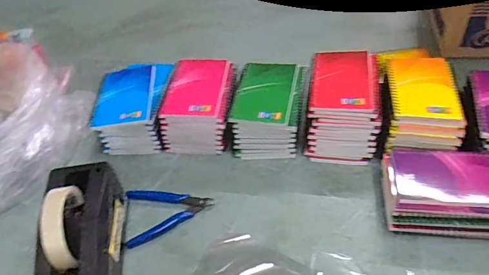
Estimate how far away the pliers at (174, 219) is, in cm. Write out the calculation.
Edges: (128, 199), (213, 199)
Physical span across the view: about 11.9 cm
Span in pixels = 213 - 128 = 85 px
Focal length: about 400 px
Distance from the camera = focal length * physical span / span in pixels = 400 * 11.9 / 85 = 56.0 cm
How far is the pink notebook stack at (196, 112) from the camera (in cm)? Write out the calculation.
Edges: (196, 59), (196, 154)
Physical span across the view: about 15.2 cm
Span in pixels = 154 - 59 = 95 px
Distance from the camera = focal length * physical span / span in pixels = 400 * 15.2 / 95 = 64.0 cm
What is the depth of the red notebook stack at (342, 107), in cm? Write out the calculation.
Edges: (350, 51), (342, 164)
Physical span across the view: about 17.1 cm
Span in pixels = sqrt((350 - 342)^2 + (164 - 51)^2) = 113 px
Distance from the camera = focal length * physical span / span in pixels = 400 * 17.1 / 113 = 60.5 cm
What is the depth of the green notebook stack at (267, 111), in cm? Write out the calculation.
Edges: (267, 63), (267, 159)
Physical span across the view: about 14.9 cm
Span in pixels = 159 - 63 = 96 px
Distance from the camera = focal length * physical span / span in pixels = 400 * 14.9 / 96 = 62.1 cm
